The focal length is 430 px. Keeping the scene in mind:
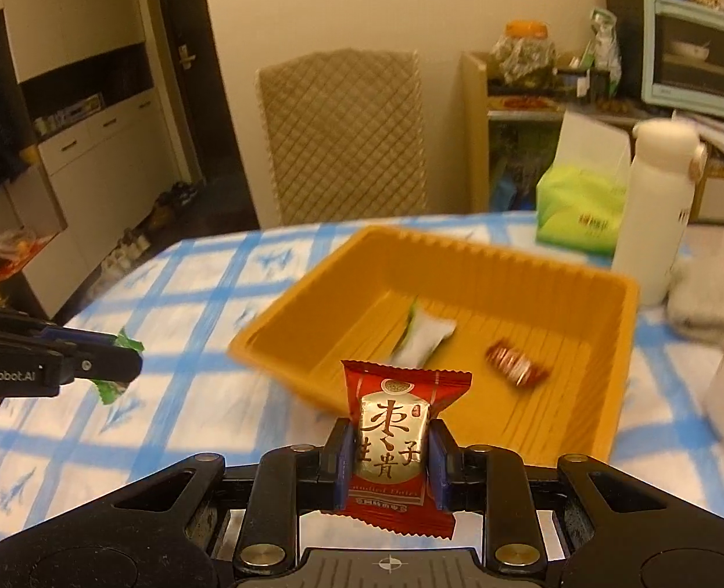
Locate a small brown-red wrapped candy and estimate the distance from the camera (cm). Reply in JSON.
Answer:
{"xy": [516, 364], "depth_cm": 32.7}

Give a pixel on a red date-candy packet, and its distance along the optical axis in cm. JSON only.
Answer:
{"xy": [400, 440], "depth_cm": 13.0}

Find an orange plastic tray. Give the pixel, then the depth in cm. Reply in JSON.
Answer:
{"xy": [616, 377], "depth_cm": 23.9}

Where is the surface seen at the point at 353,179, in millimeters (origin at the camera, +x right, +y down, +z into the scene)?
(-25, -314, 1164)

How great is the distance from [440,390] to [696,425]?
0.896ft

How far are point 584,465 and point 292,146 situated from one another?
1161 millimetres

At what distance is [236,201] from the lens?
9.195 feet

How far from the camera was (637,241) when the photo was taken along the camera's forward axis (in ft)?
1.163

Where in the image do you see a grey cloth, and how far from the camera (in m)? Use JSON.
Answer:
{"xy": [706, 295], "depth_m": 0.337}

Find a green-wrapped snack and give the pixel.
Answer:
[111, 388]

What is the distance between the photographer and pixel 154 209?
8.780ft

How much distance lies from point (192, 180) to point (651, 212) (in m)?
3.266

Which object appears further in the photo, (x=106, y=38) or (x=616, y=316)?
(x=106, y=38)

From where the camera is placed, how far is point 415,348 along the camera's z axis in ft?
1.148

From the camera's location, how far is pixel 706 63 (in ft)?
2.388

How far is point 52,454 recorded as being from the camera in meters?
0.334

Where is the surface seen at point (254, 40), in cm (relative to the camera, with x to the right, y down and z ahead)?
(-34.2, -78.6, 115.1)

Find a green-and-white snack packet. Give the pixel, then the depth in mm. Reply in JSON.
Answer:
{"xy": [427, 339], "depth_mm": 365}

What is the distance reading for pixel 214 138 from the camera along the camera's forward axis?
300.4cm

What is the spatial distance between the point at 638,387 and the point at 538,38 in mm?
987

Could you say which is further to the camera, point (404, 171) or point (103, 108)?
point (103, 108)

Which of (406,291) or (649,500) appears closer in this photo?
(649,500)

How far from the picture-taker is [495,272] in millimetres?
381
